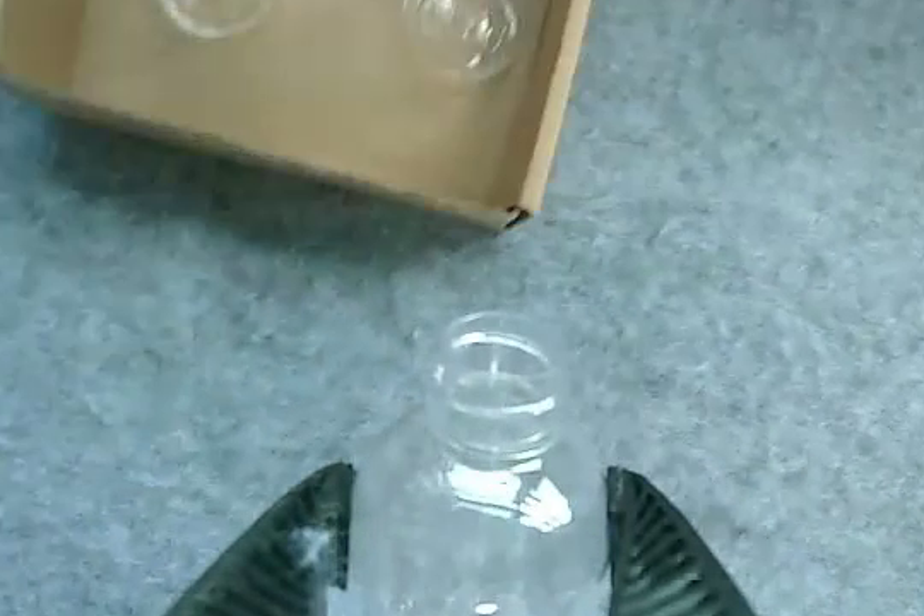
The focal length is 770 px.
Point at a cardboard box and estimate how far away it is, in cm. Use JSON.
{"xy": [320, 91], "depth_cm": 24.8}
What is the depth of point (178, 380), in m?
0.245
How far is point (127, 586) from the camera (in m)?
0.244
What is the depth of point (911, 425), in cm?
27.4
